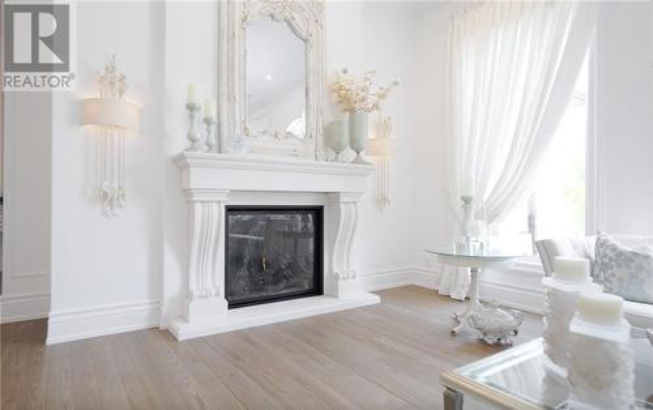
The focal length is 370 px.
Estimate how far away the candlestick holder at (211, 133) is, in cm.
295.6
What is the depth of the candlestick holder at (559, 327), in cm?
121.7
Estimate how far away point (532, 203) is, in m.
3.52
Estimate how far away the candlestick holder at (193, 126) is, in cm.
287.1
